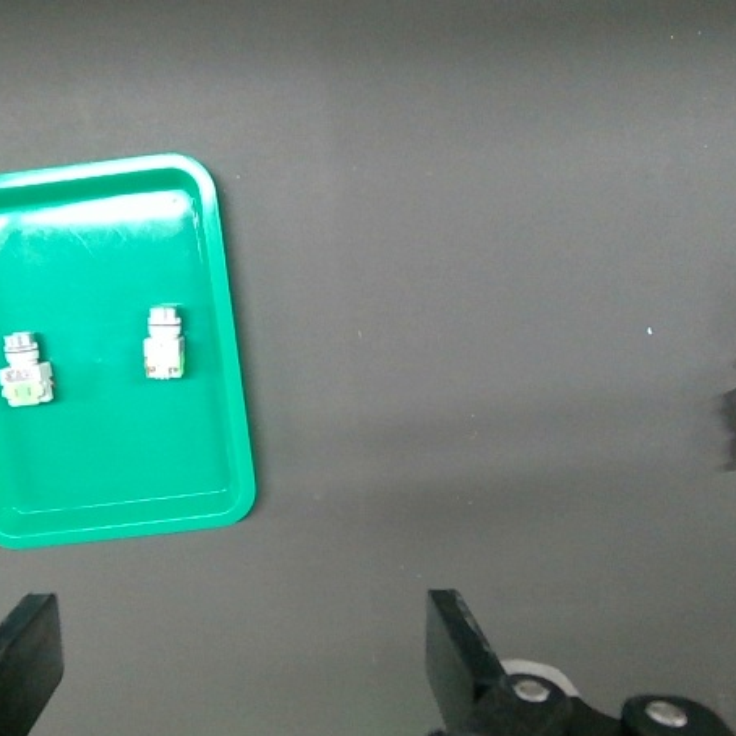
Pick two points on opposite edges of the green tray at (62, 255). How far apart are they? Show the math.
True size ≈ 33.1 cm
Edge pixels: (57, 168), (106, 538)
Size in pixels = √((106 - 57)² + (538 - 168)²) = 373 px
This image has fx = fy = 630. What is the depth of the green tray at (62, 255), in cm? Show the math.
Distance from the camera = focal length × true size / size in pixels = 630 × 33.1 / 373 = 55.9 cm
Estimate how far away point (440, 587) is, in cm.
62.7
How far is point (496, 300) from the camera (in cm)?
57.0
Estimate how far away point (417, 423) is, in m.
0.593
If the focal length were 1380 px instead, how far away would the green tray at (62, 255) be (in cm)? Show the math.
Distance from the camera = focal length × true size / size in pixels = 1380 × 33.1 / 373 = 122.5 cm
